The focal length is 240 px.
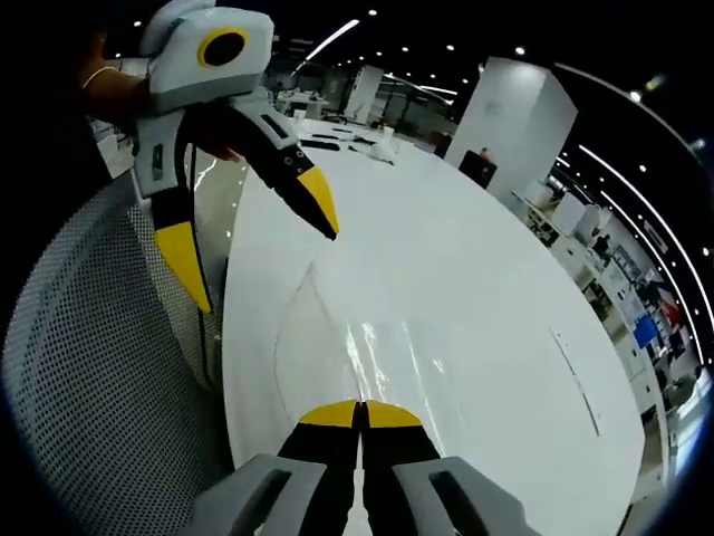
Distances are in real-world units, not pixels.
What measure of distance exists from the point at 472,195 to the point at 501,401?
911 millimetres

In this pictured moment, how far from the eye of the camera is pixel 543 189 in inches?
66.10

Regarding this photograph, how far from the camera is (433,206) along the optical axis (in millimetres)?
612

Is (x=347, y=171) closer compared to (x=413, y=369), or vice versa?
(x=413, y=369)

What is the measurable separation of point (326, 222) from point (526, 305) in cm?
47.1

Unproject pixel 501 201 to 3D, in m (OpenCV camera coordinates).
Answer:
(1.559, -0.902, 2.109)

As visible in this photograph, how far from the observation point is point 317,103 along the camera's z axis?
11.626 feet

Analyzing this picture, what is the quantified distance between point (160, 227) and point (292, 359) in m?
0.164

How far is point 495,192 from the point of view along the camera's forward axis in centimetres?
209.5

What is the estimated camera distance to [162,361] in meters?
0.143

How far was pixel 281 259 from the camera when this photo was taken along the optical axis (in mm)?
296

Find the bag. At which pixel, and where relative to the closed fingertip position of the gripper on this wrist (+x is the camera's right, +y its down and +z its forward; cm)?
(368, 341), offset (0.0, 0.6, 12.3)

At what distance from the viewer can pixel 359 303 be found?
0.285 metres

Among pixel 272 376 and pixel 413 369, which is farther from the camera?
pixel 413 369

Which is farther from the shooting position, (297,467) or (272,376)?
(272,376)

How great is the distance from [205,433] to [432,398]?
225 millimetres

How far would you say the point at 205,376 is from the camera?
0.177 m

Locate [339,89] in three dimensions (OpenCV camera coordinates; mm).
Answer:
(-423, -4516, 4085)
